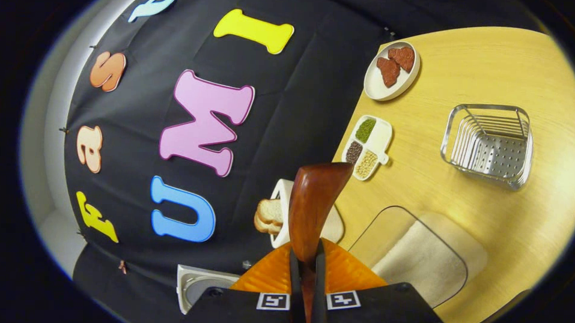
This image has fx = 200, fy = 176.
(1) Could you tell me how far apart the spot at pixel column 318, row 84 and the spot at pixel column 251, row 129 really are, in cm?
Solution: 30.0 centimetres
(2) What distance separates the spot at pixel column 169, row 179 from the camera, in cm?
Solution: 66.3 centimetres
(3) How far off is the spot at pixel column 251, row 129 from whoever took this picture, in cm?
Solution: 65.5 centimetres
